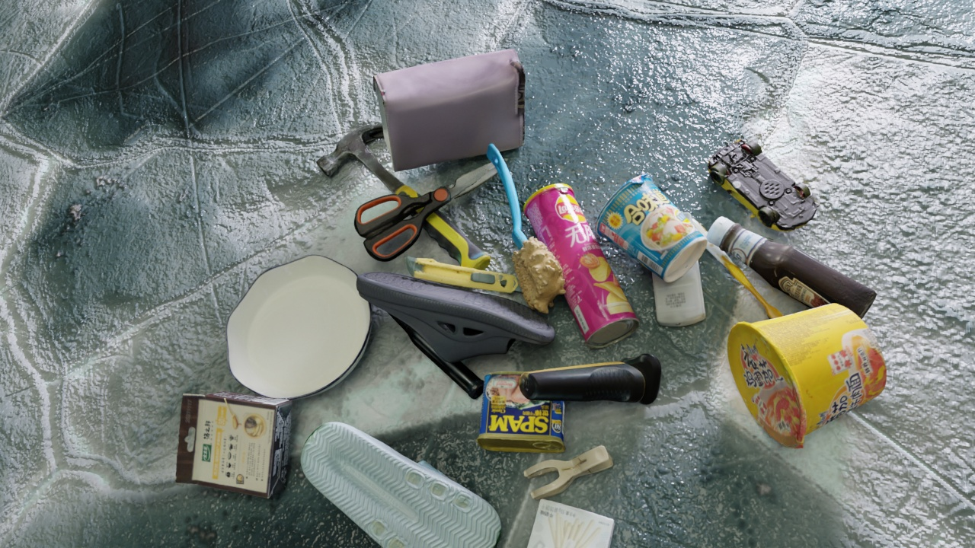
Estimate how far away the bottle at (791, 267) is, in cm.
82.5
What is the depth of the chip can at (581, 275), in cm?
88.6
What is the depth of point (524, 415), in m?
0.80
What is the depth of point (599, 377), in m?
0.77
